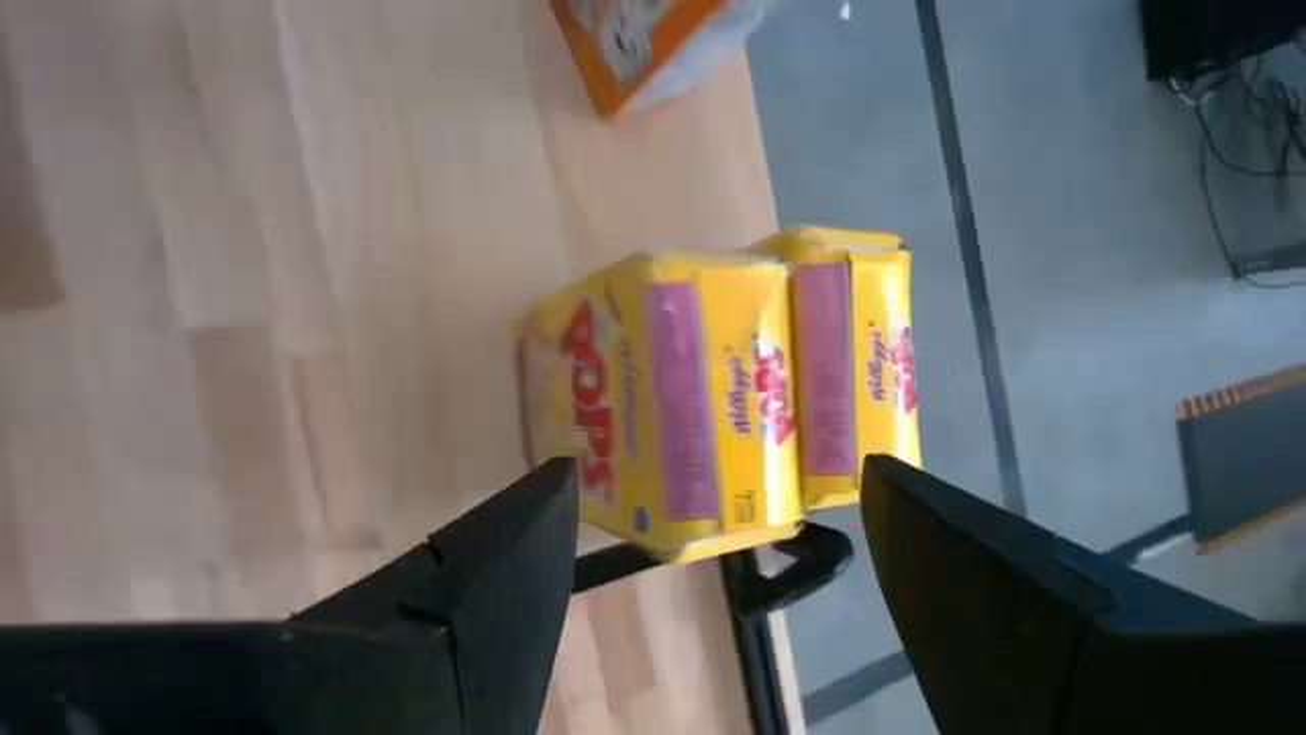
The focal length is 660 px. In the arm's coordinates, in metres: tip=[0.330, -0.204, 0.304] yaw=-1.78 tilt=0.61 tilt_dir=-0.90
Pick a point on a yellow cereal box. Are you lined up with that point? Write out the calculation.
Yellow cereal box: at (656, 358)
Going straight down, the gripper lands at: (519, 452)
Error right in the image ≈ 0.005 m
Error up in the image ≈ 0.025 m
Image right, in the arm's axes = (cos(yaw), sin(yaw)) = (cos(-1.78), sin(-1.78)) = (-0.208, -0.978)
Image up, in the arm's axes = (-sin(yaw), cos(yaw)) = (0.978, -0.208)
Move = error right × image right + error up × image up = 0.005 × (-0.208, -0.978) + 0.025 × (0.978, -0.208) = (0.023, -0.010) m
Target = tip + move = (0.330, -0.204) + (0.023, -0.010) = (0.353, -0.214) m
Distance to move = √(0.023² + (-0.010)²) = 0.025 m
Lined up (within 0.02 m)? 0.025 ≥ 0.02, so no
